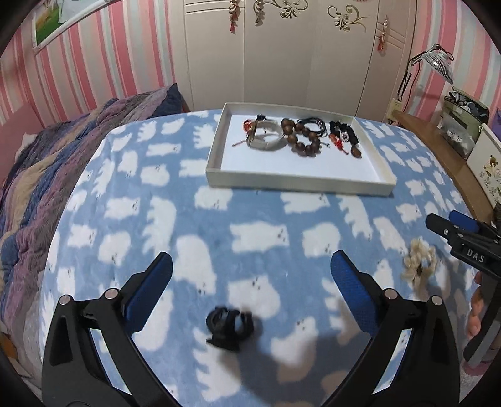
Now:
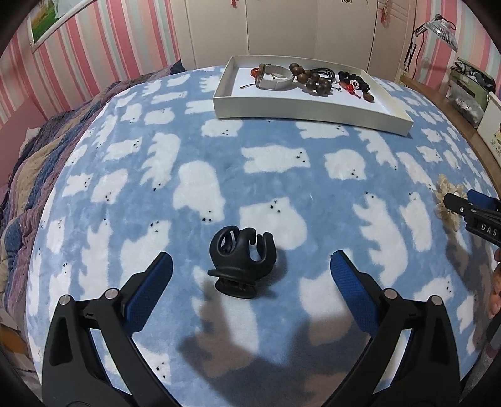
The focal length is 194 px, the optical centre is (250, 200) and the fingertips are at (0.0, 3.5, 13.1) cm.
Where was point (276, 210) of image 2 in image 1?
[257, 287]
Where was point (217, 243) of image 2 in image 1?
[211, 319]
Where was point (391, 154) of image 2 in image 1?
[368, 222]
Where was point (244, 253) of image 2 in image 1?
[231, 327]
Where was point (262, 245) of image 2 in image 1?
[244, 322]
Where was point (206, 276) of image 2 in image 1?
[203, 335]
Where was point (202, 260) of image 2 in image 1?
[200, 324]
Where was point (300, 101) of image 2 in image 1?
[286, 176]
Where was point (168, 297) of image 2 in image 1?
[174, 347]
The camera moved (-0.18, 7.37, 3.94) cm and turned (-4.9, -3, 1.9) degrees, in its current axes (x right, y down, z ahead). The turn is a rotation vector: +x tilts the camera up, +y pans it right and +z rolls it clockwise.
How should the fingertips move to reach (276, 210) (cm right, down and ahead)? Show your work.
Match in image 1: (257, 287)
Lens distortion: too large to triangulate
Depth by eye ≈ 18.1 cm
Right of the camera = (x − centre x) × depth / focal length = (276 − 250) × 18.1 / 194 = 2.4 cm
Down from the camera = (y − centre y) × depth / focal length = (210 − 200) × 18.1 / 194 = 0.9 cm
Offset = (right, down, depth) − fingertips = (2.4, 0.9, 18.1) − (0.0, 3.5, 13.1) = (2.4, -2.6, 5.0) cm
If I closed now, would that point be between the fingertips? no
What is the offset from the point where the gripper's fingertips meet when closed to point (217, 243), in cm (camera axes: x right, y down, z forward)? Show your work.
Match in image 1: (211, 319)
Lens distortion: too large to triangulate
Depth by eye ≈ 13.5 cm
Right of the camera = (x − centre x) × depth / focal length = (217 − 250) × 13.5 / 194 = -2.3 cm
Down from the camera = (y − centre y) × depth / focal length = (243 − 200) × 13.5 / 194 = 3.0 cm
Offset = (right, down, depth) − fingertips = (-2.3, 3.0, 13.5) − (0.0, 3.5, 13.1) = (-2.3, -0.5, 0.4) cm
If I closed now, would that point be between the fingertips? maybe
